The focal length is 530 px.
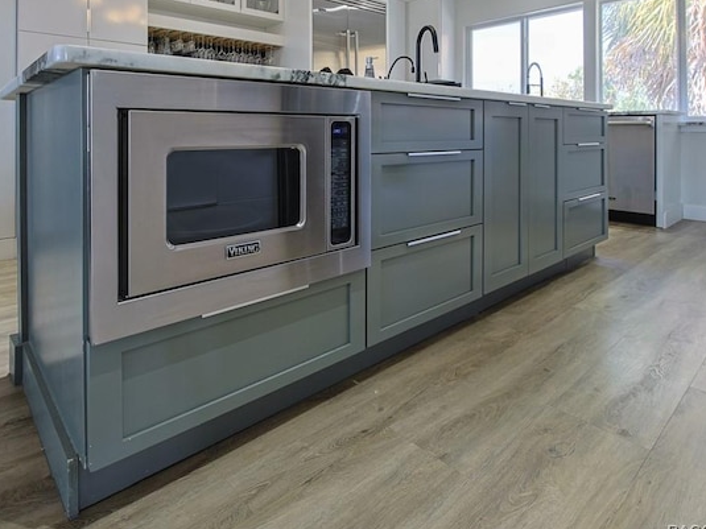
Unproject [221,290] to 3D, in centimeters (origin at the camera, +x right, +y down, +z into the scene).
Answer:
(-29, 6, 116)

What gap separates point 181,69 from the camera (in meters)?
1.03

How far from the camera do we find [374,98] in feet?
5.16

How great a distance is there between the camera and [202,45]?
4.24 meters

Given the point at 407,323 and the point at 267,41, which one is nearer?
the point at 407,323

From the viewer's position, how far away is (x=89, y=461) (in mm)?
1010

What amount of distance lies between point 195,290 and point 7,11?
351 cm

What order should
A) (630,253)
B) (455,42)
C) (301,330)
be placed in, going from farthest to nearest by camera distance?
(455,42) > (630,253) > (301,330)

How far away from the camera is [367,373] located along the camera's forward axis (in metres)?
1.73

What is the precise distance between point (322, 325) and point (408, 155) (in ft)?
2.11

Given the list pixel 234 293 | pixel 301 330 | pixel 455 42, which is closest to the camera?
pixel 234 293

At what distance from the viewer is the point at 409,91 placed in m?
1.68

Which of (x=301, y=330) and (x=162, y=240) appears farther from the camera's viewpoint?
(x=301, y=330)

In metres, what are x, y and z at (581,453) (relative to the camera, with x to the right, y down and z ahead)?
(0.54, 0.45, 1.27)

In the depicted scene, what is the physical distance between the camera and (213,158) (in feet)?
3.73

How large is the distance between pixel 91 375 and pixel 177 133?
49 cm

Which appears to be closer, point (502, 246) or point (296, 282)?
point (296, 282)

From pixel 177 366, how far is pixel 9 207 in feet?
10.6

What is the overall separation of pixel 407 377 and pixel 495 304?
0.93 metres

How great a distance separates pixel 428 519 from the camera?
1045 millimetres

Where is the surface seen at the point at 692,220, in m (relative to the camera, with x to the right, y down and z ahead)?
(3.11, -0.40, 4.92)

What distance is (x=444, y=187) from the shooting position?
76.0 inches

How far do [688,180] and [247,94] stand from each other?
5.14m
